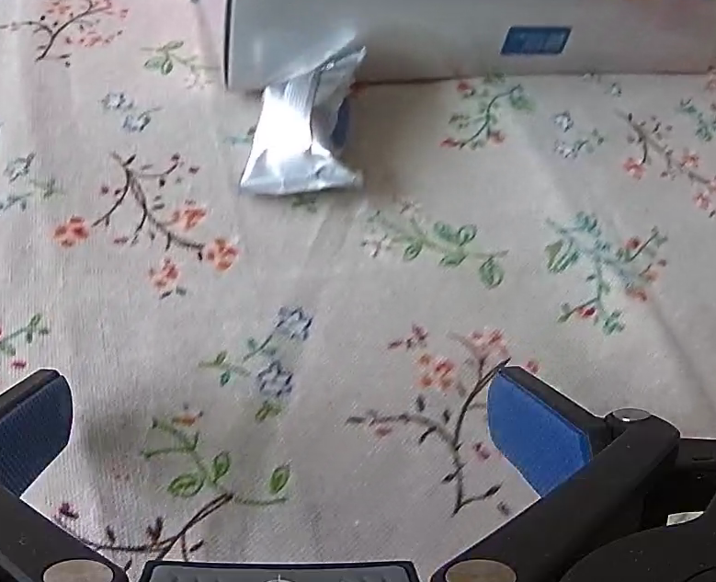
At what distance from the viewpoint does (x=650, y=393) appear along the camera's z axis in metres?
0.188

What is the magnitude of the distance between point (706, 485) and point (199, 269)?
143 millimetres

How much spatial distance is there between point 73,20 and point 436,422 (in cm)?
21.5

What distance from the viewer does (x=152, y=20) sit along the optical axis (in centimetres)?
26.0

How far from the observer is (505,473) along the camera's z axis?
0.553ft

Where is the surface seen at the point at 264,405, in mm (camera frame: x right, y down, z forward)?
(-23, 29, 169)

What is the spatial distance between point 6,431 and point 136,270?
0.087 m

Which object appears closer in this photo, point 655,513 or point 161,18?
point 655,513

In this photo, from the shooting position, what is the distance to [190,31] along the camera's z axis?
260 millimetres

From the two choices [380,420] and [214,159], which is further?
[214,159]

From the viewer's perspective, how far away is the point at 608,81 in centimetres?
28.4

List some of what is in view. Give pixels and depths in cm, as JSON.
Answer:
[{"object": "silver packet", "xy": [304, 133], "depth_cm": 20.6}, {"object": "white box", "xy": [474, 37], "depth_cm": 24.6}]

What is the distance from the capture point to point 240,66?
22.5 centimetres

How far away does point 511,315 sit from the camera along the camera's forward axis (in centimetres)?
20.0

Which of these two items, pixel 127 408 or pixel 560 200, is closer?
pixel 127 408

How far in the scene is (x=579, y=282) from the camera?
0.690 feet

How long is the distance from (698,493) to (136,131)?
0.652 ft

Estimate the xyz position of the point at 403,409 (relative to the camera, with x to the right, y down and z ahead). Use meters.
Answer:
(0.012, 0.031, 0.175)
